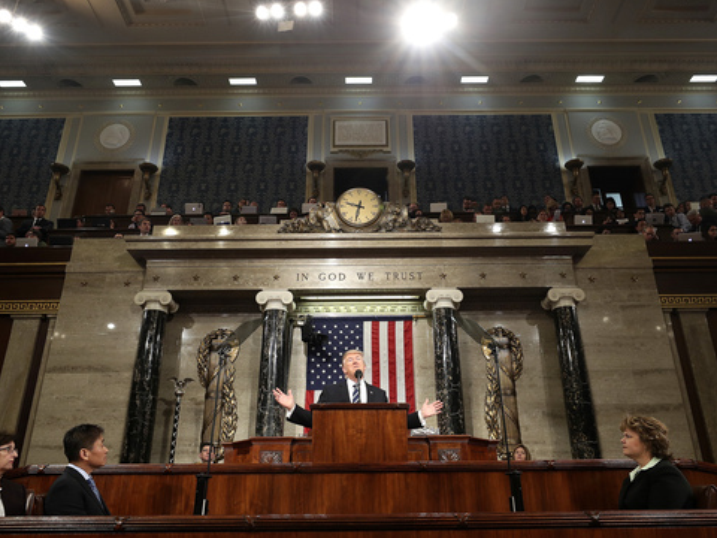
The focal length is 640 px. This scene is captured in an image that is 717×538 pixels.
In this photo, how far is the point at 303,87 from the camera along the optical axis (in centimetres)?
1399

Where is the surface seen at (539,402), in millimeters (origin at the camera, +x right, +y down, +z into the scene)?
(2316, 1704, 8134)

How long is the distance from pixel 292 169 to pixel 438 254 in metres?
5.52

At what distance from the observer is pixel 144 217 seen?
401 inches

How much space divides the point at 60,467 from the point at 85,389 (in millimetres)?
3232

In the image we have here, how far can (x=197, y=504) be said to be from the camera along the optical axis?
12.1 feet

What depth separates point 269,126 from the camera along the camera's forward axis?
1365 centimetres

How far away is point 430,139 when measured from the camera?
13.3m

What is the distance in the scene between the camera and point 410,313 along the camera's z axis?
858 cm

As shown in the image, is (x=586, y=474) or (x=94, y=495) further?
(x=586, y=474)

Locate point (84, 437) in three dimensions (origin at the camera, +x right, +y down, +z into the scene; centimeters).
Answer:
(-153, 94, 362)

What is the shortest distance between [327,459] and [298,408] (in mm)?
1318

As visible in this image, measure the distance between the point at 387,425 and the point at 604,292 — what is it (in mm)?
5084

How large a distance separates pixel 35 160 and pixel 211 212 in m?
4.43

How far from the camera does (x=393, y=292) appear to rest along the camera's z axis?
8.43 meters

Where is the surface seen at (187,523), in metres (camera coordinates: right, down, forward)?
(-0.64, 0.95, 2.41)

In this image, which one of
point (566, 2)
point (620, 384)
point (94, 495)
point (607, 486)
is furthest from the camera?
point (566, 2)

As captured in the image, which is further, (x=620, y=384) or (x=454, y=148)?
(x=454, y=148)

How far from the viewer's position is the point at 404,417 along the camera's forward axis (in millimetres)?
4468

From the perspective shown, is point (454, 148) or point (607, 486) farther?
point (454, 148)

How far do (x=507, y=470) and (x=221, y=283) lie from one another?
5.25m

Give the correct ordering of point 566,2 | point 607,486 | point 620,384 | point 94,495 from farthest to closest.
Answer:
point 566,2
point 620,384
point 607,486
point 94,495

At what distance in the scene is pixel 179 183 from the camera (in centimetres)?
1302
